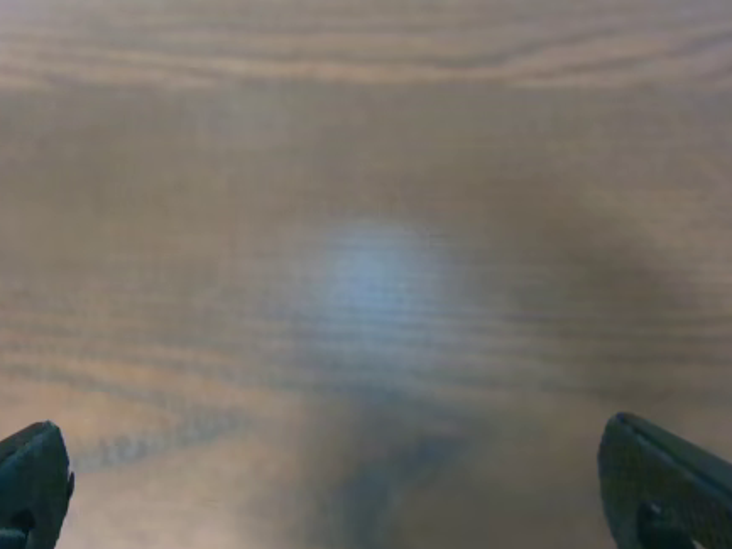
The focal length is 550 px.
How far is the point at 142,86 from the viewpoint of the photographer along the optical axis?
29.2 centimetres

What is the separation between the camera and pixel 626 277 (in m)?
0.229

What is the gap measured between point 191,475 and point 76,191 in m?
0.151

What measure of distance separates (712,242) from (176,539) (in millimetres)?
237

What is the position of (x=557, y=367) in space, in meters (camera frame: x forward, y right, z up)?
(0.210, 0.070, -0.034)

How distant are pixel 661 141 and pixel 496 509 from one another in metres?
0.189

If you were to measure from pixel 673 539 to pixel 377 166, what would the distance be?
0.675 ft

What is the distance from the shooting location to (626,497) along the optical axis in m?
0.089

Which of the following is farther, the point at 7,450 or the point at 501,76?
the point at 501,76

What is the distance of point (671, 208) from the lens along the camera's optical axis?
0.247 meters

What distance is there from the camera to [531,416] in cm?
20.0

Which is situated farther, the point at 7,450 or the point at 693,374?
the point at 693,374

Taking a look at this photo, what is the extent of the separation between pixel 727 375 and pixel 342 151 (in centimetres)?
18.1

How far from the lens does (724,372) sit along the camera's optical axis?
8.23 inches

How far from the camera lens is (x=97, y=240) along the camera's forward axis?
0.240 metres

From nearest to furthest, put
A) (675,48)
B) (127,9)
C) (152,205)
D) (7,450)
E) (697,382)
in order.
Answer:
(7,450) → (697,382) → (152,205) → (675,48) → (127,9)

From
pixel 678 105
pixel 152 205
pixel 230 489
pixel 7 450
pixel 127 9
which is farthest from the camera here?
pixel 127 9

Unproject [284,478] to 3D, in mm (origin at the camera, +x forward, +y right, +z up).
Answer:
(188, -28, -70)

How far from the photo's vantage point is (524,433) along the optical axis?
197 mm

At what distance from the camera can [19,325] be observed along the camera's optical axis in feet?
0.715

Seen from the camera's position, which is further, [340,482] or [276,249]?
[276,249]

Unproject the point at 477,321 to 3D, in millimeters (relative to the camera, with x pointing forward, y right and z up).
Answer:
(220, 43, -18)

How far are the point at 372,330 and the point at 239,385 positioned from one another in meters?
0.056
